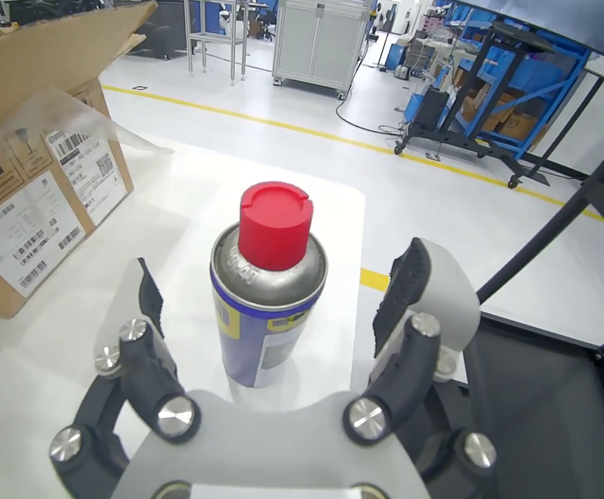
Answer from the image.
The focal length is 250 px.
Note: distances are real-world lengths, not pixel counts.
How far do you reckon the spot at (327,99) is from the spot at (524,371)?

~145.0 in

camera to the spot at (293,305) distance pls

Close to 4.9 in.

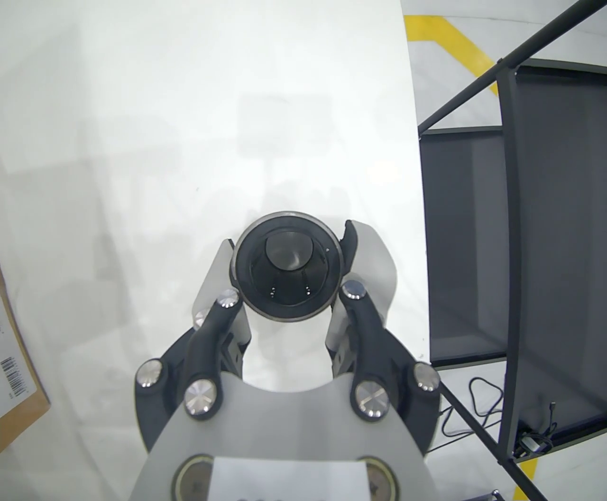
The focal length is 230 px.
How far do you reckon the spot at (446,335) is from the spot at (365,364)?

~38.8 in

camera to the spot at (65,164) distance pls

Close to 6.4 in.

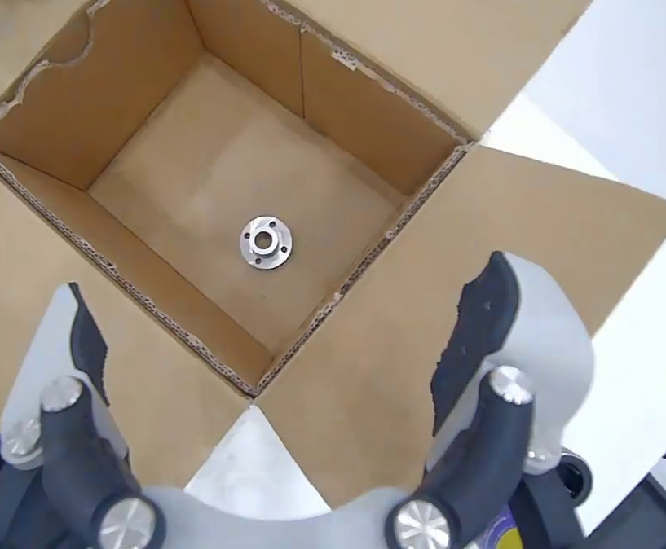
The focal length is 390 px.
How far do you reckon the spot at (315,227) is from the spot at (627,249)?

~11.0 in

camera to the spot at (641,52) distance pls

Close to 50.3 in.

